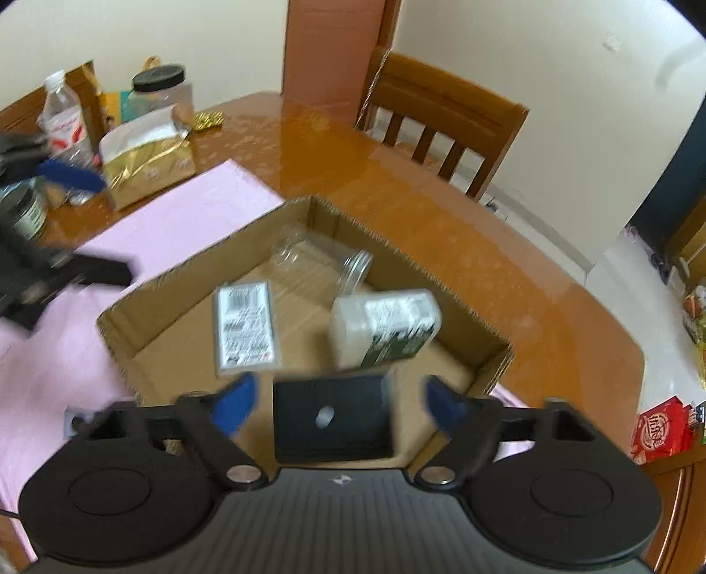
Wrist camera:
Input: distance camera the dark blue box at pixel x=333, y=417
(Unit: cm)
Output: 13.1 cm
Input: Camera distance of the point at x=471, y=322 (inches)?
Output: 10.9 in
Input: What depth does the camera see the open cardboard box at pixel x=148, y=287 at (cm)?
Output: 23.7 cm
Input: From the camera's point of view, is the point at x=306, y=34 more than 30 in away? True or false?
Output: true
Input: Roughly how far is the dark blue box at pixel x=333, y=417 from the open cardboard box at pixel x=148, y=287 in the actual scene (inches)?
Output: 7.8 in
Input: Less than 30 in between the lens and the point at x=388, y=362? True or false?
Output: true
